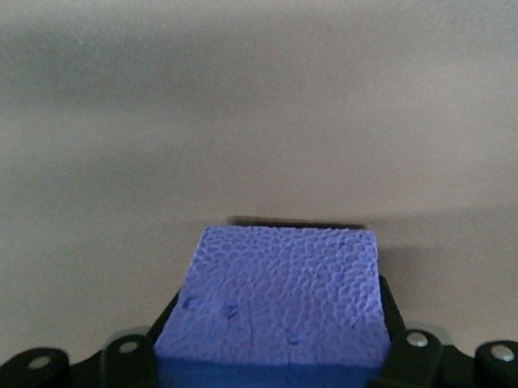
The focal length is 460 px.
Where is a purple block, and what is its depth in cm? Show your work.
Pixel: (270, 295)
Edges: (179, 294), (380, 298)
Apparent size = sqrt((380 - 179)**2 + (298 - 294)**2) = 201 px
Actual size ~ 5.6 cm
Depth = focal length * actual size / apparent size = 460 * 5.6 / 201 = 12.8 cm
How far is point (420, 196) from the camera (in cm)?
16.1
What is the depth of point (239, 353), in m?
0.108
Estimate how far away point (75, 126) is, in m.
0.163
